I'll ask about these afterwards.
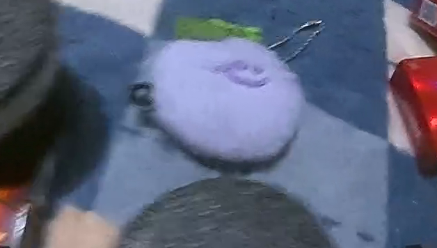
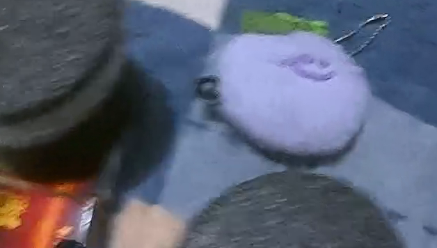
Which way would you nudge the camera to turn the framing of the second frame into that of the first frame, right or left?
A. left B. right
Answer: B
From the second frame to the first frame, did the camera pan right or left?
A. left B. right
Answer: B
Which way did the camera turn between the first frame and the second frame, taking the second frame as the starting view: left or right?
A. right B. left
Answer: A
